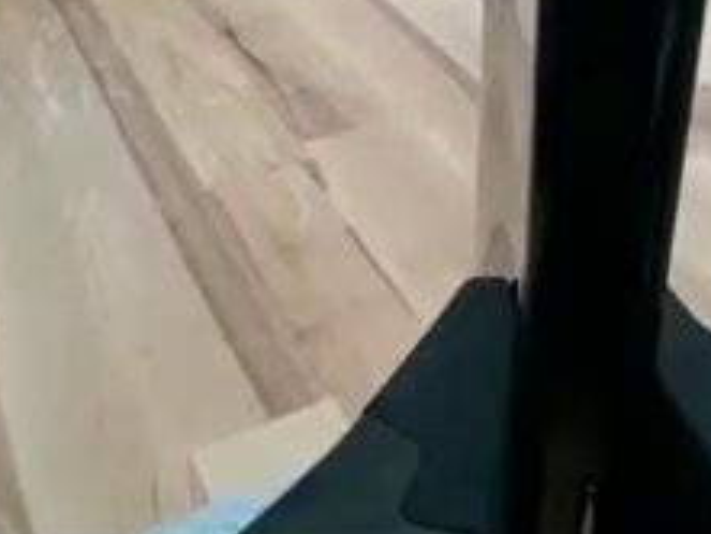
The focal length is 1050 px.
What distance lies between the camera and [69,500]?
303 millimetres

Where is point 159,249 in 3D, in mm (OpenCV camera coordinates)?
(-69, -7, 385)

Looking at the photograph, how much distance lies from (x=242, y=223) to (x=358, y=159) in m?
0.06

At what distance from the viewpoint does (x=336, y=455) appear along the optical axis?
0.07 metres

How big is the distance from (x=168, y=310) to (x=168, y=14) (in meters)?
0.22

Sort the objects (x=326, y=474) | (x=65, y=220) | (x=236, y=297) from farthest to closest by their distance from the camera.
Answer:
(x=65, y=220) → (x=236, y=297) → (x=326, y=474)

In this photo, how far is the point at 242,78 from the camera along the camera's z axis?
18.72 inches

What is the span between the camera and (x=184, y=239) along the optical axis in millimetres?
387

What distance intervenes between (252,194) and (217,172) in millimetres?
22

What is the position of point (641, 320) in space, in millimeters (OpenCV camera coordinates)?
(20, 4, 74)

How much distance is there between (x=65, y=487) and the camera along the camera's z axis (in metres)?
0.31

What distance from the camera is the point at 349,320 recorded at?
1.142 ft

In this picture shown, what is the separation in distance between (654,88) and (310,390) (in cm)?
26.9

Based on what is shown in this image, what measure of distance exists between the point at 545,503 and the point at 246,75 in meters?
0.41

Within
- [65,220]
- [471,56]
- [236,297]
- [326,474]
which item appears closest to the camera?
[326,474]

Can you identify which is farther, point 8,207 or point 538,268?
point 8,207

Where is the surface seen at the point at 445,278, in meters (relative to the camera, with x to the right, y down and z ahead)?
(0.031, 0.003, 0.360)

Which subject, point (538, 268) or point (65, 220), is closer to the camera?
point (538, 268)

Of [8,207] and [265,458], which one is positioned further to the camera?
[8,207]

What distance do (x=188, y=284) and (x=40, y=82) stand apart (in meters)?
0.17

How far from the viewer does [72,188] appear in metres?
0.42

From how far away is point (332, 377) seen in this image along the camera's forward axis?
33.0 centimetres

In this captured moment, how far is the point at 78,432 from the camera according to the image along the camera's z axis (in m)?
0.32
